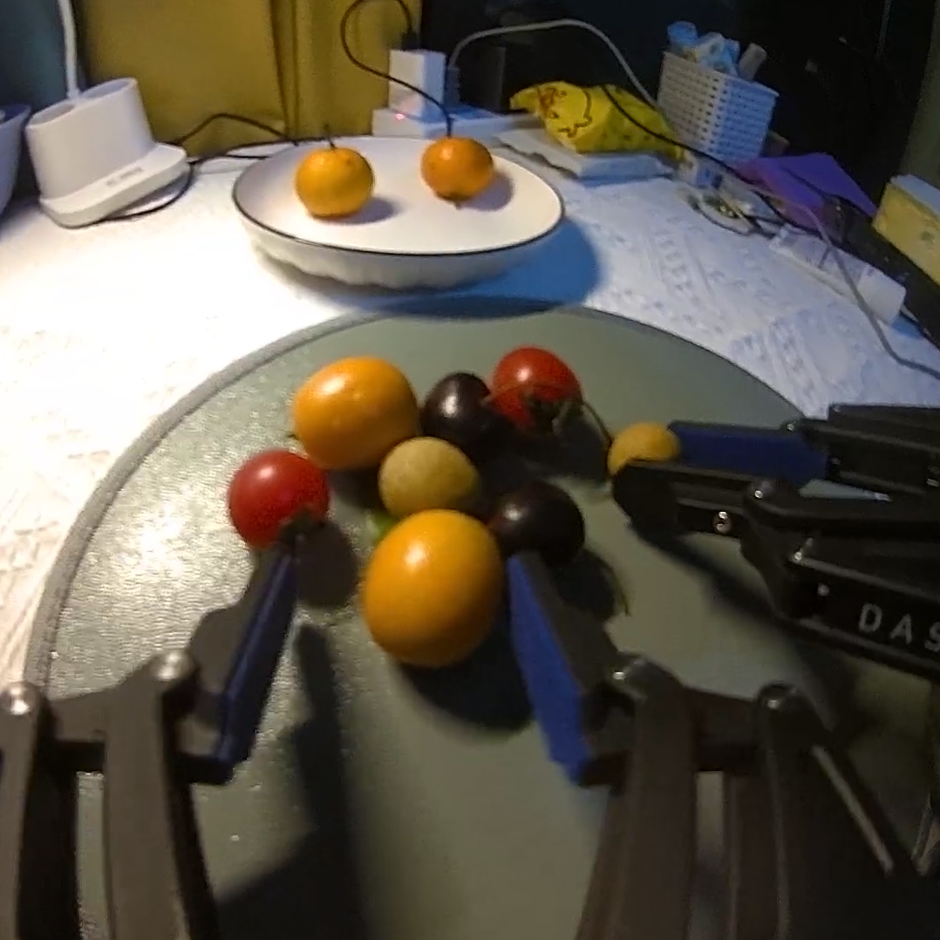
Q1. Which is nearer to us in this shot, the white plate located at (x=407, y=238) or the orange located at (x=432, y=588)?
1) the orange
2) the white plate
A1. 1

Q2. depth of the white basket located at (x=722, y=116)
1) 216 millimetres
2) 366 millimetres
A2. 2

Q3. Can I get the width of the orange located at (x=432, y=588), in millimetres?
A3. 30 millimetres.

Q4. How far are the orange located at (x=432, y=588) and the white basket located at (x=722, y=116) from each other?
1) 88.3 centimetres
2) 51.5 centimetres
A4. 2

